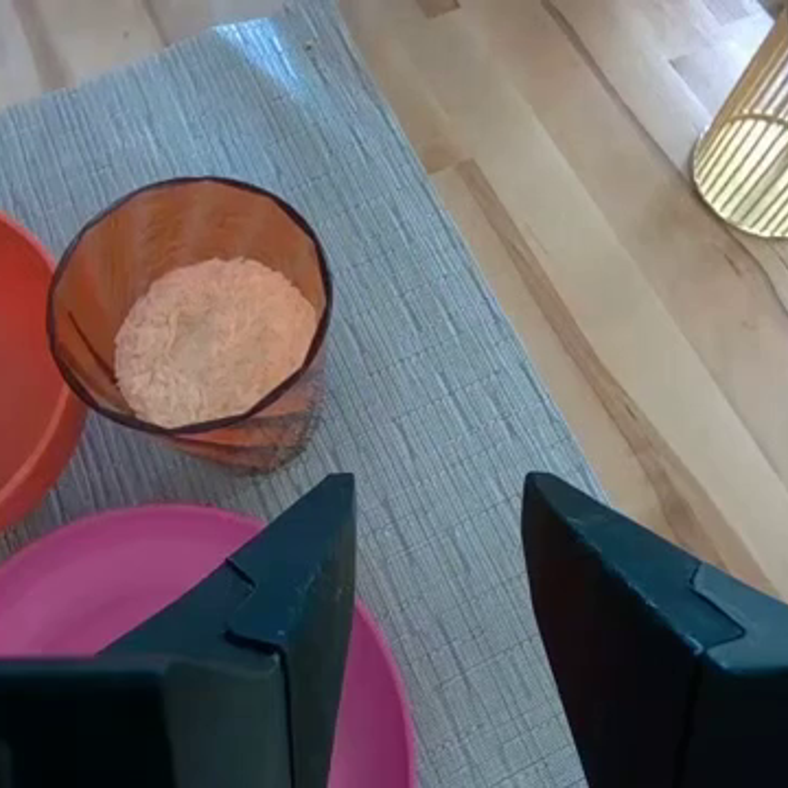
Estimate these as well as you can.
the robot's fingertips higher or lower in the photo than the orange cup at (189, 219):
Lower.
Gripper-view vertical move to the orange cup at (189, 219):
Up.
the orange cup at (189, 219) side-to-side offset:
Left: 3.2 inches.
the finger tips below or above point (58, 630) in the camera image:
Above.
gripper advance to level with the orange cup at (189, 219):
6.2 inches.
